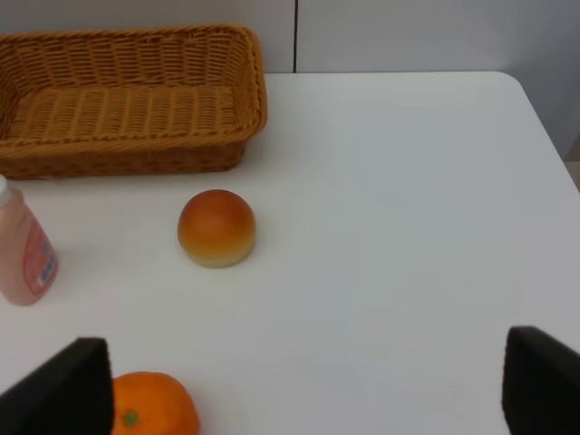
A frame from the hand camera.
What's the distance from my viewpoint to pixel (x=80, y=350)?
Its depth is about 10.8cm.
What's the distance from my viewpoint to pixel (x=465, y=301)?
Its depth is about 43.8cm.
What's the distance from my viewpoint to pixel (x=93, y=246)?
Its depth is about 48.0cm.
